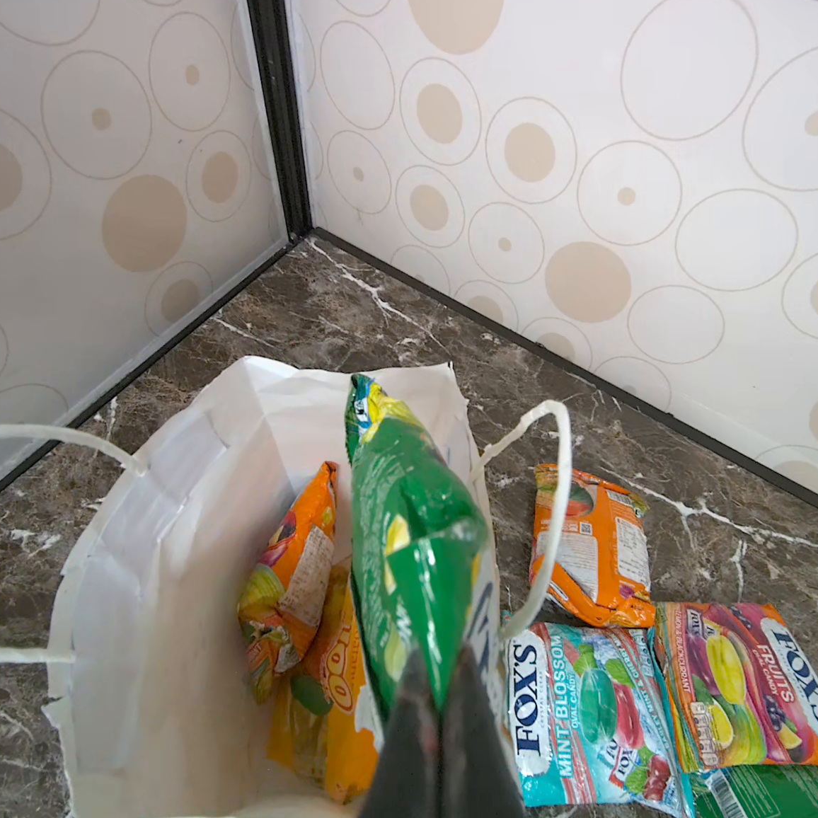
Prompt: If a detector's box slid from the orange packet at 280,606 onto the green packet at 747,795 by mistake, did it slide right or left?
Response: right

Prompt: From the camera's view, which side of the green packet at 747,795 should I push, right or left, to slide it away from the orange packet at 280,606?
Response: left

